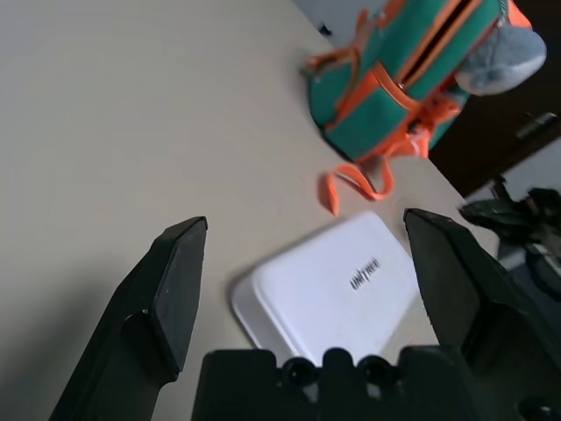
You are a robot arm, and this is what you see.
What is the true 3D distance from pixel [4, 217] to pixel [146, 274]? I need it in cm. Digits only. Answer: 11.0
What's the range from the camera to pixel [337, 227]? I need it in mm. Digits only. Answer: 281
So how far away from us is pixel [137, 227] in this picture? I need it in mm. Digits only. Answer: 190
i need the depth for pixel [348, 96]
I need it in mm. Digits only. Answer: 434
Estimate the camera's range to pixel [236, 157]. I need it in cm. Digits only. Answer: 28.8
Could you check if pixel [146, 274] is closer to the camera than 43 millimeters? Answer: No.
